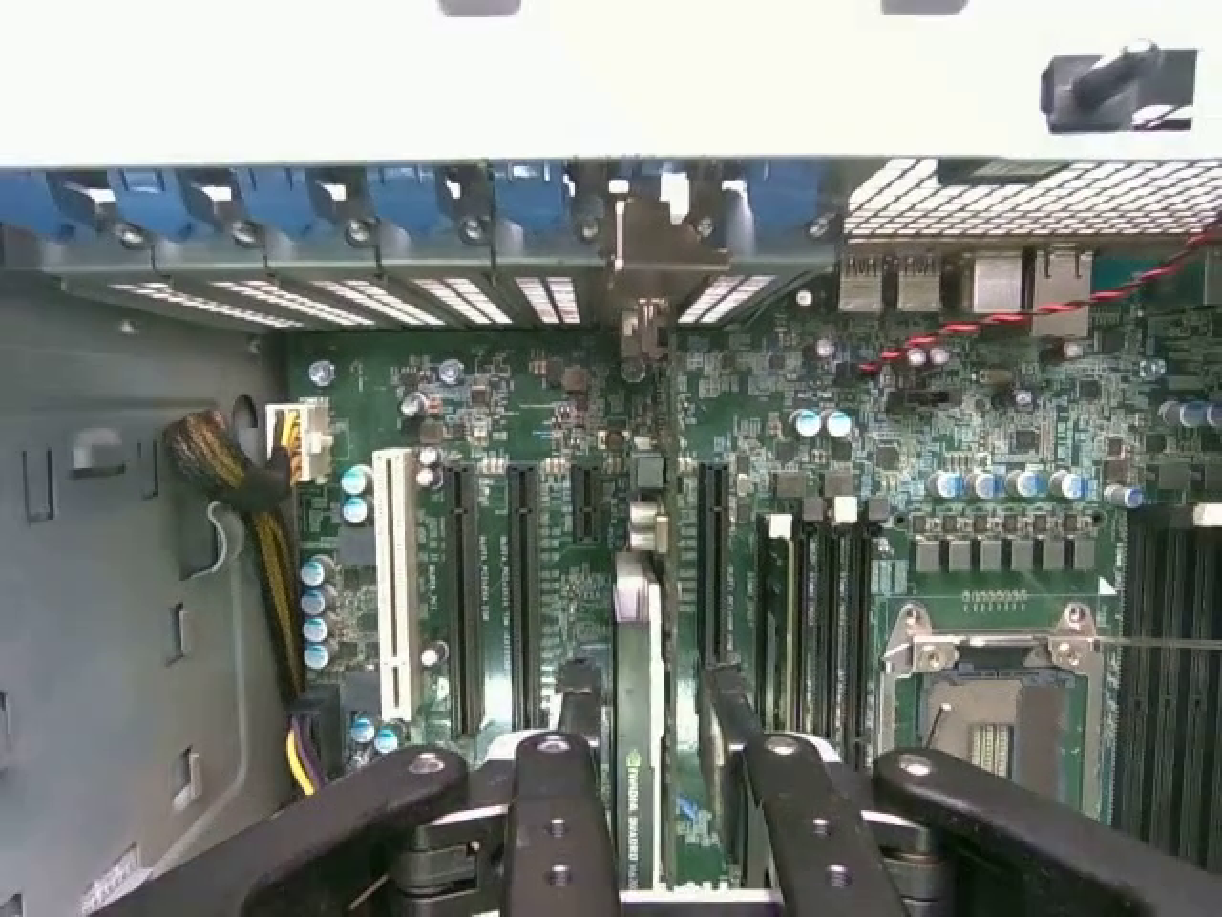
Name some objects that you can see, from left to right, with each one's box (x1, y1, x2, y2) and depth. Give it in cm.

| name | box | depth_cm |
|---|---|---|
| blue plastic clip | [0, 172, 97, 243] | 12.2 |
| blue plastic clip | [107, 168, 216, 243] | 12.2 |
| black yellow cable bundle | [164, 411, 323, 795] | 17.5 |
| blue plastic clip | [235, 166, 336, 239] | 12.1 |
| green motherboard | [290, 273, 1222, 886] | 24.1 |
| blue plastic clip | [367, 164, 453, 237] | 12.1 |
| white expansion slot | [372, 449, 420, 720] | 23.1 |
| black RAM slot | [443, 464, 485, 736] | 24.4 |
| blue plastic clip | [491, 162, 569, 235] | 12.1 |
| black RAM slot | [508, 462, 546, 730] | 24.1 |
| black RAM slot | [571, 460, 601, 544] | 24.0 |
| black RAM slot | [697, 462, 729, 667] | 23.9 |
| blue plastic clip | [743, 160, 823, 243] | 12.2 |
| black RAM slot | [808, 525, 842, 741] | 24.5 |
| black RAM slot | [838, 525, 873, 772] | 24.3 |

